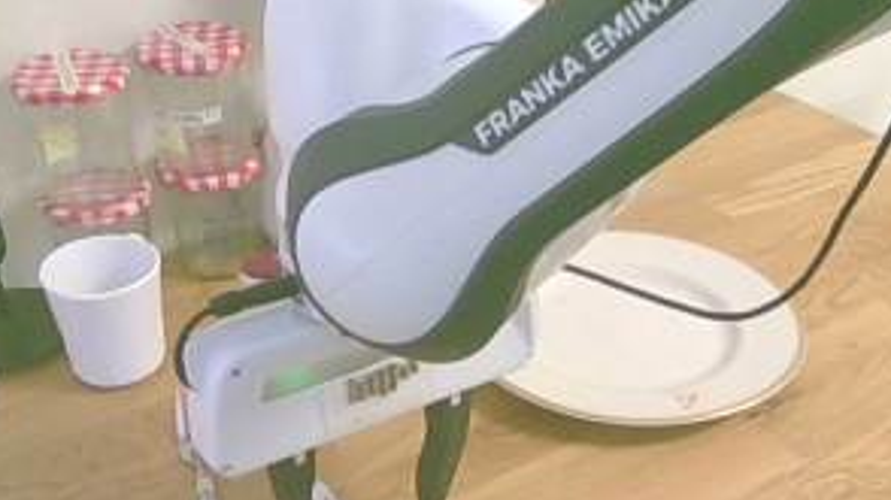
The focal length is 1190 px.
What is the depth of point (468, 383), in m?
0.659
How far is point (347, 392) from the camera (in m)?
0.615
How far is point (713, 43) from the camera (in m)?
0.343
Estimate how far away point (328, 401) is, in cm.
61.1
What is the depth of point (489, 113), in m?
0.381
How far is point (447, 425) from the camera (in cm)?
67.8
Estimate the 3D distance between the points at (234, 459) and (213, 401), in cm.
3.9
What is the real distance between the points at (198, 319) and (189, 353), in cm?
1.8
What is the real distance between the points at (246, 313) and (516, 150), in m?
0.228
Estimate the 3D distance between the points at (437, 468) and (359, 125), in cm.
31.3
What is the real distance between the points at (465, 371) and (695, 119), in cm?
31.0
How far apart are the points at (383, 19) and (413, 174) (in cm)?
11.7
